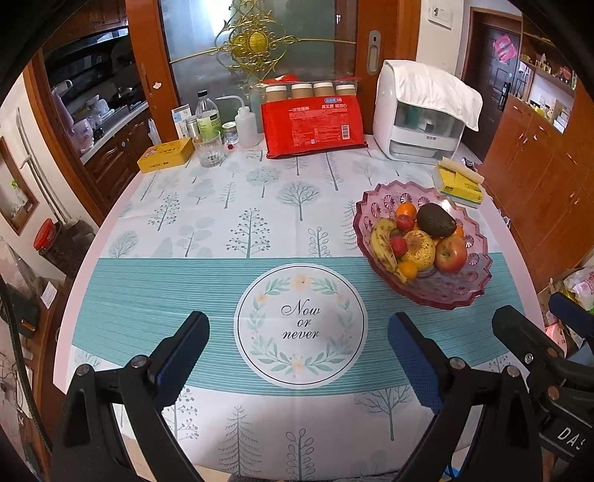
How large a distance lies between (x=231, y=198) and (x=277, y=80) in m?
0.352

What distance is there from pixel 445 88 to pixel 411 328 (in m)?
0.628

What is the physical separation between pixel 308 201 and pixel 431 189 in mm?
271

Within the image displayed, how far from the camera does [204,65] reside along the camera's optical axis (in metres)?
0.510

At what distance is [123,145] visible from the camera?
1.178 meters

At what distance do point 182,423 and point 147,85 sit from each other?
94.6cm

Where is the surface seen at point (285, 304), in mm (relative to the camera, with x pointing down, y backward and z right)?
(83, -351, -16)

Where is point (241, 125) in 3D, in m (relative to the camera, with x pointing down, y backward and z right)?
(-0.366, -0.582, -0.159)

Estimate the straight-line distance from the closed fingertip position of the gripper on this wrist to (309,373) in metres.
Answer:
0.209

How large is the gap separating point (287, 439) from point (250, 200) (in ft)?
1.519

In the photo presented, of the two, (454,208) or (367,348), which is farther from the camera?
(454,208)

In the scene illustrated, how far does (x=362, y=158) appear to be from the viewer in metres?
0.588

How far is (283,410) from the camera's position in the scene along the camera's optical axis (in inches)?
10.07

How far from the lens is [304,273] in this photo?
38.3 cm

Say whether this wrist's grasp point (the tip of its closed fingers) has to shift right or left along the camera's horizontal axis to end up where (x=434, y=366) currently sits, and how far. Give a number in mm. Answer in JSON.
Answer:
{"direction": "right", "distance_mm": 52}

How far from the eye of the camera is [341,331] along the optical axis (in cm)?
32.2

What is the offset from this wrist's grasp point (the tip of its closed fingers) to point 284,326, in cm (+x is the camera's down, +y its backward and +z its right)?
(7.8, -19.9, -1.7)

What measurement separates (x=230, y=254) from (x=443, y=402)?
0.399m

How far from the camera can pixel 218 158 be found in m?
0.587

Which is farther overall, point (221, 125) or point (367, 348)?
point (221, 125)

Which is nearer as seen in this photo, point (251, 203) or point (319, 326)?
point (319, 326)

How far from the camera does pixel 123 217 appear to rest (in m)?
0.489

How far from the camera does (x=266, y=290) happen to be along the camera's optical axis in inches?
14.39

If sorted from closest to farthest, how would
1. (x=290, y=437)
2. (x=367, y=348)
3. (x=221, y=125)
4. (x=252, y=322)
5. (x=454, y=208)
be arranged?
(x=290, y=437), (x=367, y=348), (x=252, y=322), (x=454, y=208), (x=221, y=125)

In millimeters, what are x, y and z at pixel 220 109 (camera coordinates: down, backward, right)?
(-449, -591, -236)

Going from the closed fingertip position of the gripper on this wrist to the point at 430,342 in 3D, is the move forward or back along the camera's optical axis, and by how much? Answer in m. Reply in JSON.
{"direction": "back", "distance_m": 0.051}

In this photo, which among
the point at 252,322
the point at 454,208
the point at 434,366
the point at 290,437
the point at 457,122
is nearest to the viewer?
the point at 434,366
